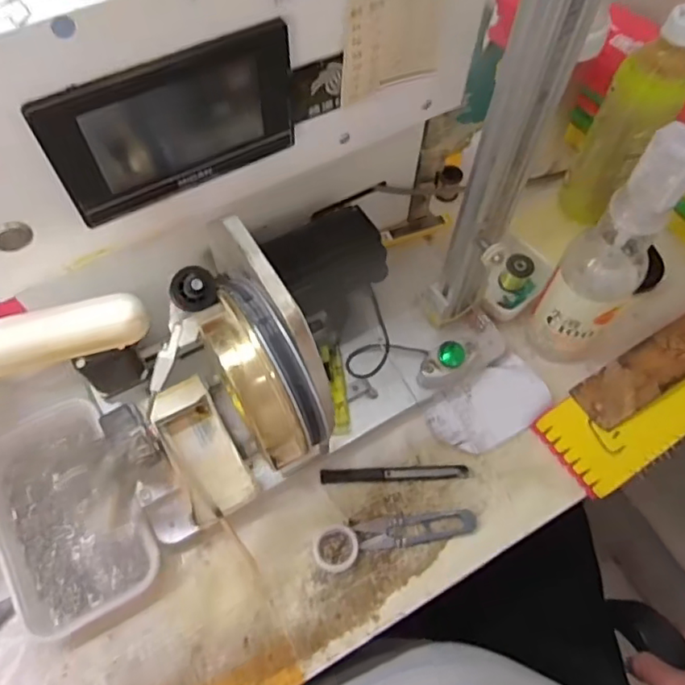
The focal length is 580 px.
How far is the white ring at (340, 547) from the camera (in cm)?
45.4
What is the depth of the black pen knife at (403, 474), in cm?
49.1
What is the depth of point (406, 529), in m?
0.463
